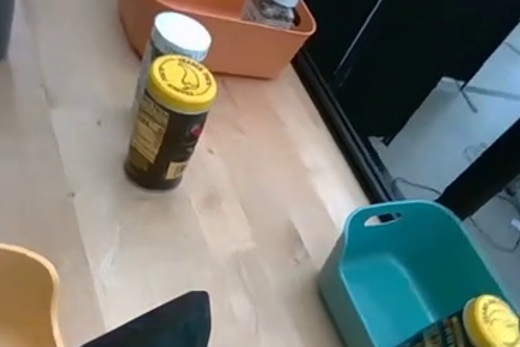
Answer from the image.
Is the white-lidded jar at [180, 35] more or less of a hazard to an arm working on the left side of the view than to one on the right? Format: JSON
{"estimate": "more"}
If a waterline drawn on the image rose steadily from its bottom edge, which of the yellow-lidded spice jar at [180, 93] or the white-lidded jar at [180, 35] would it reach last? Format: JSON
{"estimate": "the white-lidded jar"}
